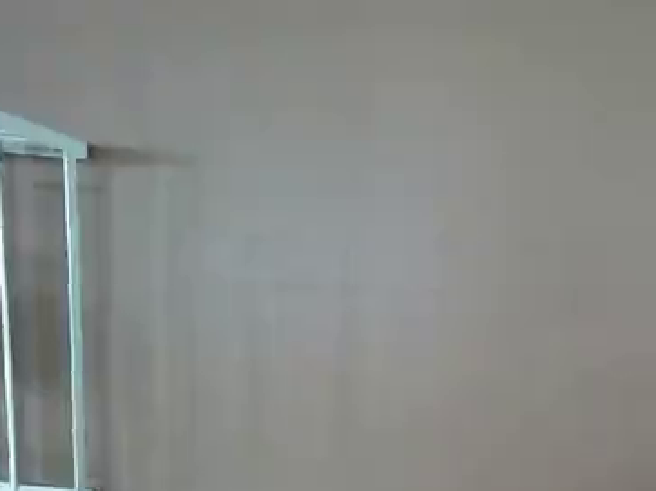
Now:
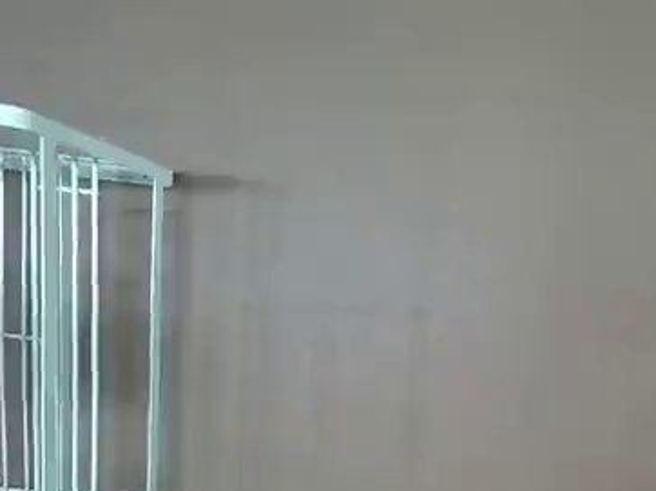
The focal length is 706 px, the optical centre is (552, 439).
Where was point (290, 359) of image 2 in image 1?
[219, 339]
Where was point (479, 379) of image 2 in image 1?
[415, 356]
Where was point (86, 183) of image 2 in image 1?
out of view
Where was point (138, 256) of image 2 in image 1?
[53, 232]
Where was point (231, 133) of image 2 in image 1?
[145, 101]
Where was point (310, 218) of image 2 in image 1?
[234, 190]
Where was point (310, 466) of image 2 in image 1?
[244, 449]
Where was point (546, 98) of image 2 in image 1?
[476, 61]
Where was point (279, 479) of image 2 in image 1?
[212, 463]
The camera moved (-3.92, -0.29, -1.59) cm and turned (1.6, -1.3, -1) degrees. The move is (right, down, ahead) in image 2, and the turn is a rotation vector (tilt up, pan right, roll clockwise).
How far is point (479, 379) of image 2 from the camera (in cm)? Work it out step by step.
In image 1: (415, 356)
Lens distortion: small
Without the rotation = (415, 356) rotated by (-1.6, 1.3, 1) degrees = (433, 374)
Disparity in x = 433 - 479 = -46 px
Pixels from centre = 433 - 552 = -119 px
Depth = (focal length * move right - pixels from centre * move ahead) / disparity = (706 * (-3.92) - (-119) * (-1.59)) / (-46) = (-2767.52 - 189.21) / (-46) = -2956.73 / (-46) = 64.3 cm
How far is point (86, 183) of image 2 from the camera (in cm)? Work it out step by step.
In image 1: out of view, so can't triangulate
Estimated depth: about 60.7 cm
